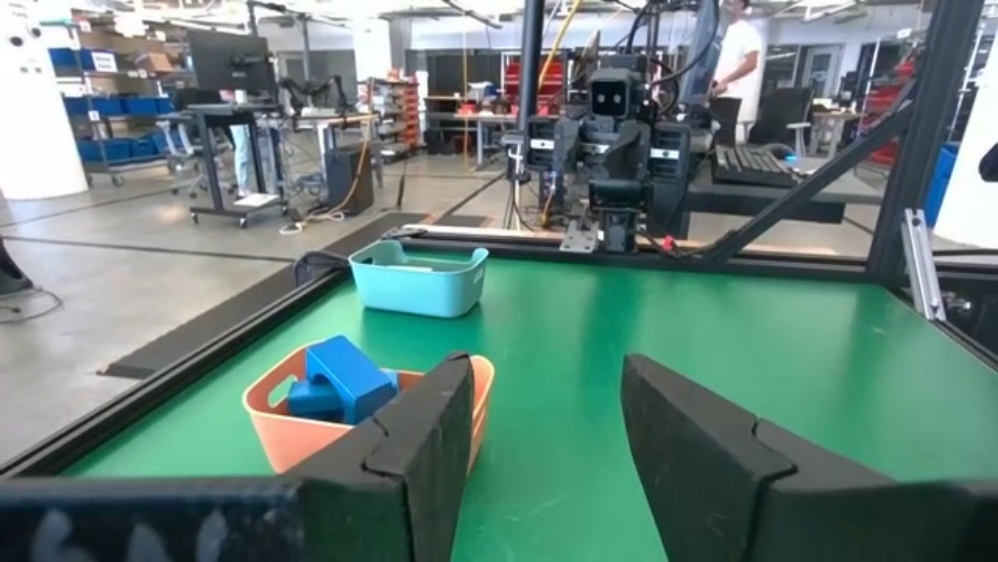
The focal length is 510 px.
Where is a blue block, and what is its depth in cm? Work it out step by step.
Pixel: (314, 398)
Opposite edges: (287, 397), (340, 402)
Apparent span = √((340 - 287)² + (402 - 397)²) = 53 px
Real span ≈ 3.5 cm
Distance = focal length × real span / apparent span = 510 × 3.5 / 53 = 33.7 cm
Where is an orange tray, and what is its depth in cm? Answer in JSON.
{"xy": [292, 436], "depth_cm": 31.2}
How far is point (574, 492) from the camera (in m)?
0.294
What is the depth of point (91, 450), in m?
0.354
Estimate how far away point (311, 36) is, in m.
4.394
